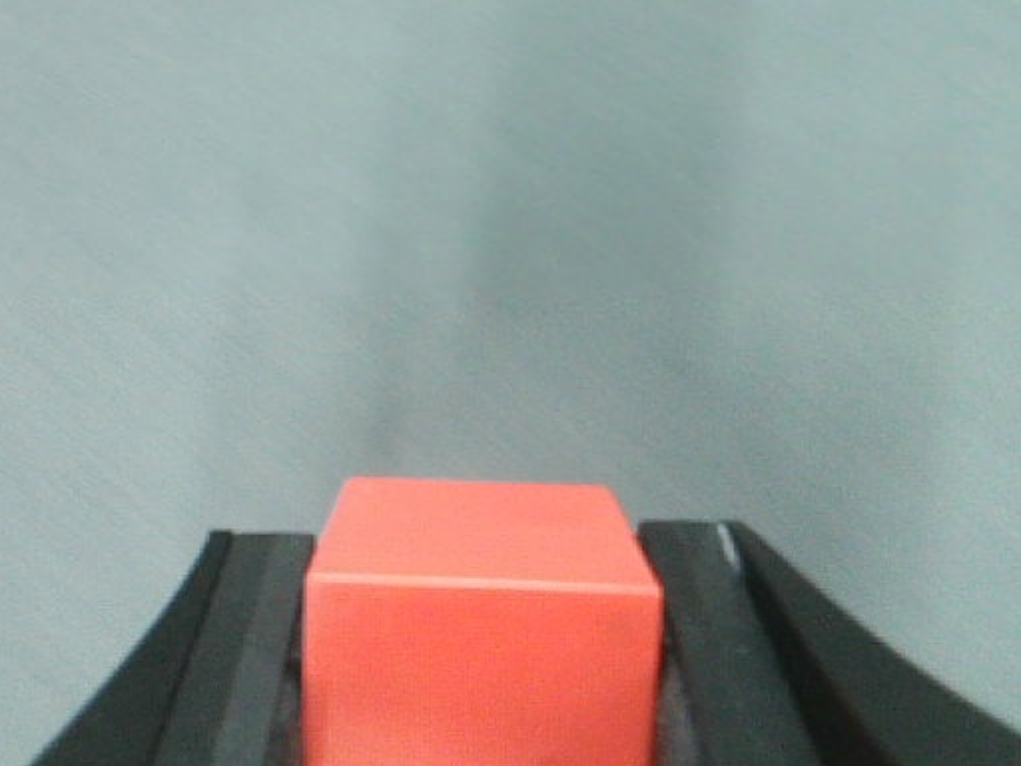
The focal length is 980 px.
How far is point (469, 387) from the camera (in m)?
0.240
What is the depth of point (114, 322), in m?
0.238
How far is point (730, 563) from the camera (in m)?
0.105
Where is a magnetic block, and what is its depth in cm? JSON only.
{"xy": [485, 617], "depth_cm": 9.7}
